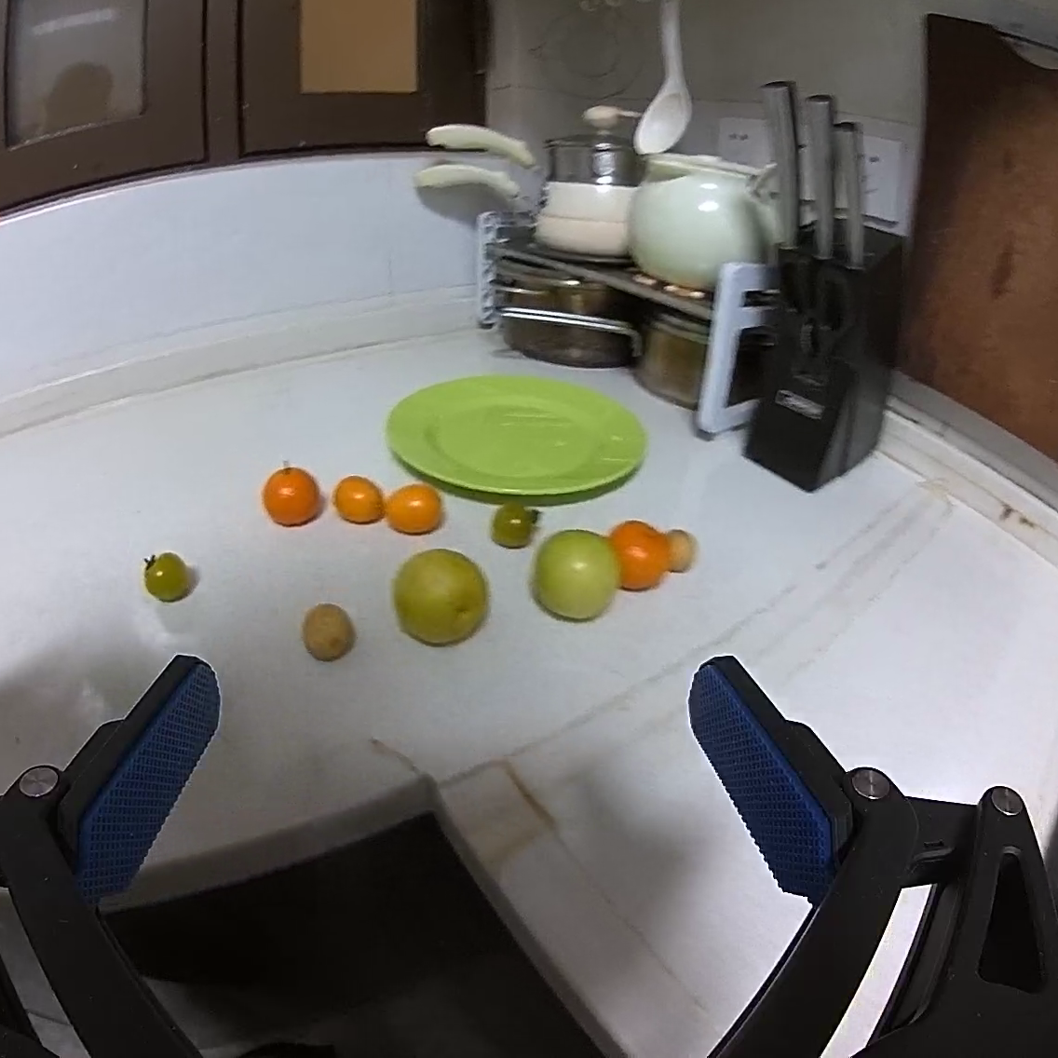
[request] Would nudging the teapot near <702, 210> rightward in the camera's view give it more room from the green apple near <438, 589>?
[reply] yes
[request] Printed on a clear overhead transparency and flipped over, which side of the knife block near <816, 425> would the green apple show up on, left or right?
[reply] right
[request] Right or left: which direction should I push the knife block near <816, 425> to widen its gap from the photo's centre line?
[reply] right
[request] To move the teapot off the picture by the shortest route, should it be slid right or left?
[reply] right
[request] In the OpenGL convention, where the camera looks down the negative z axis, which object has a z value nearer to zero, the knife block near <816, 425> or the green apple?
[reply] the green apple
